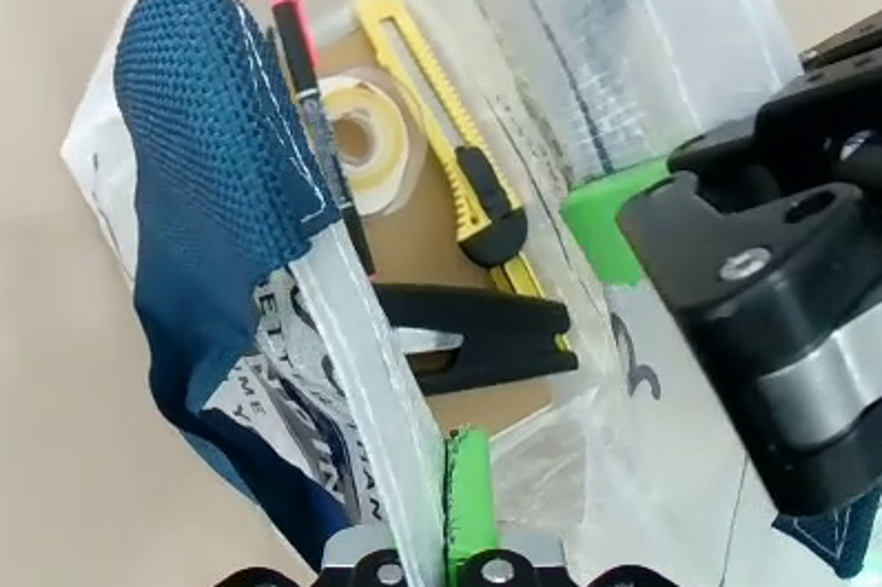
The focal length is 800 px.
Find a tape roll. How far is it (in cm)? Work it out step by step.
Location: (375, 131)
Edges: (358, 75), (397, 209)
Apparent size = sqrt((397 - 358)^2 + (209 - 75)^2) = 140 px
Actual size ≈ 6.6 cm
Distance from the camera = focal length * actual size / apparent size = 800 * 6.6 / 140 = 37.7 cm
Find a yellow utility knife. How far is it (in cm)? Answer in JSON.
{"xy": [493, 227], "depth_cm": 38.0}
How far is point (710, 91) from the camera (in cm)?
12.9
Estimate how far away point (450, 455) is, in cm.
13.3
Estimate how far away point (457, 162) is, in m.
0.38
